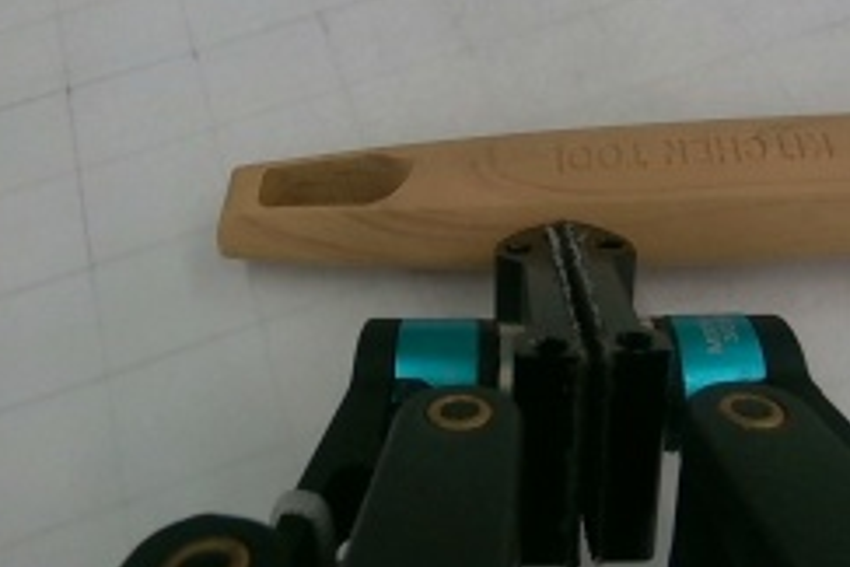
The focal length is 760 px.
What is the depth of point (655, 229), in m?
0.109
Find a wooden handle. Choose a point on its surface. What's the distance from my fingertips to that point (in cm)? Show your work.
Where the fingertips would meet: at (538, 306), depth ≈ 11.2 cm
Wooden handle: at (729, 190), depth ≈ 10.7 cm
Ahead = object depth − fingertip depth = 10.7 − 11.2 = -0.5 cm
Right of the fingertips ≈ 2.6 cm
Down from the fingertips ≈ -1.6 cm
Distance = √(ahead² + right² + down²) = √((-0.5)² + 2.6² + (-1.6)²) = 3.1 cm
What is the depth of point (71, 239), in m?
0.124
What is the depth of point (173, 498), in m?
0.104
